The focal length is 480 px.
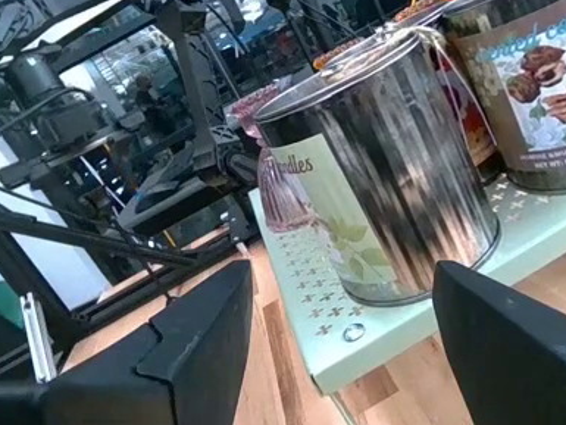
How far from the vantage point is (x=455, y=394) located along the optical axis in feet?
1.05

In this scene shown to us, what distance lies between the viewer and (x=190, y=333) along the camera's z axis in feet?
0.23

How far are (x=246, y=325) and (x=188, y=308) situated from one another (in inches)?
0.80

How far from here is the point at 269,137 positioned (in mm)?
187

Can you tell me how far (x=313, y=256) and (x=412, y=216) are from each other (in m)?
0.11

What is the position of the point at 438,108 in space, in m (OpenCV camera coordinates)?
(0.060, -0.040, 0.178)

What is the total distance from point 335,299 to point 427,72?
11.0 cm

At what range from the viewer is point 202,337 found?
7.0 cm

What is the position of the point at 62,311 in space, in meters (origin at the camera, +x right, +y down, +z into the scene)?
(-0.357, 0.159, 0.790)

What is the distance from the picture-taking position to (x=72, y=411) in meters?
0.04

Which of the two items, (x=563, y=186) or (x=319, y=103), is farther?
(x=563, y=186)

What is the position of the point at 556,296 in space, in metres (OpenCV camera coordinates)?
(0.207, 0.063, 0.351)

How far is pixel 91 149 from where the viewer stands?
0.59 m

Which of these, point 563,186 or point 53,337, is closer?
point 563,186

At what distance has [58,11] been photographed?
0.60 m

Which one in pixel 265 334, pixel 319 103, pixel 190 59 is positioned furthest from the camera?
pixel 190 59

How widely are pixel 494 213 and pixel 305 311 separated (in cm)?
10.0

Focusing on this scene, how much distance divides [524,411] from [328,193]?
0.390 ft

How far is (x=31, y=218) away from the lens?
752 millimetres

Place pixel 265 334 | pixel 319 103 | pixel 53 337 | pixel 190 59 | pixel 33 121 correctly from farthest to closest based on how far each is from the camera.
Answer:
pixel 53 337
pixel 190 59
pixel 33 121
pixel 265 334
pixel 319 103

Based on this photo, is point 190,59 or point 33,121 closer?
point 33,121

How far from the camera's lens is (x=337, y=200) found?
0.598ft
